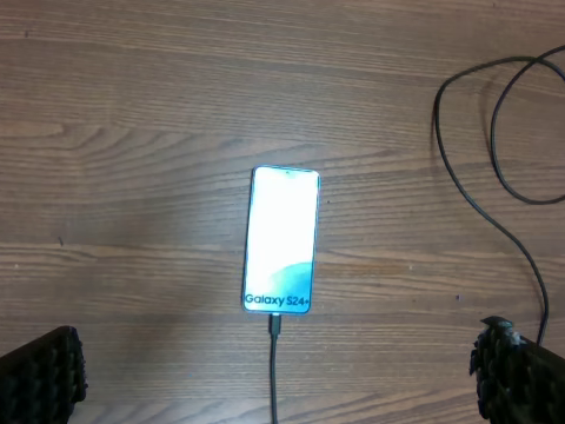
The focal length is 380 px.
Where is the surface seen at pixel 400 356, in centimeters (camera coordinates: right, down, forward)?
(13.7, 16.8, 44.8)

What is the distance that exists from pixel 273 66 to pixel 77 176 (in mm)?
244

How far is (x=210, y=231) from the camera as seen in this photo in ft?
1.34

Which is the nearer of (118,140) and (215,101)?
(118,140)

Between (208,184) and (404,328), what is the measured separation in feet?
0.92

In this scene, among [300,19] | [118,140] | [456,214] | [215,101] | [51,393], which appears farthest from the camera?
[456,214]

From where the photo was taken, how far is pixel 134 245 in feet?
1.28

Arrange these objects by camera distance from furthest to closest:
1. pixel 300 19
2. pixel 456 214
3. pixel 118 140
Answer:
1. pixel 456 214
2. pixel 300 19
3. pixel 118 140

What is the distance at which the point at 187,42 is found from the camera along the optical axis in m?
0.42

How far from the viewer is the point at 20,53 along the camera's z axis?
0.38 metres

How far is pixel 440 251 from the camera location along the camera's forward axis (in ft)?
1.54

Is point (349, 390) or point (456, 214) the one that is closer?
point (349, 390)

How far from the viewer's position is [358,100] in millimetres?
457

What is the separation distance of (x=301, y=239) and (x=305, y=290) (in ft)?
0.18

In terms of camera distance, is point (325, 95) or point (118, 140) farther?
point (325, 95)

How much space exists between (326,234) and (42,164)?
307 mm

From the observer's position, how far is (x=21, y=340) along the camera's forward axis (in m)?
0.36

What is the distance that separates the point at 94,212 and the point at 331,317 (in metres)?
0.28

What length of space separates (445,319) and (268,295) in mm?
220

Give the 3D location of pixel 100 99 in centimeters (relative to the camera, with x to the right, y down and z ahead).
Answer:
(-19.0, -11.8, 39.2)

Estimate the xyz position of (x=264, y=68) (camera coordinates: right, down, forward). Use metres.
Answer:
(-0.021, -0.162, 0.434)

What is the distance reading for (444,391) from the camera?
1.503 ft

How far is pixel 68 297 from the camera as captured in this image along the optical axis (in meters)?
0.37
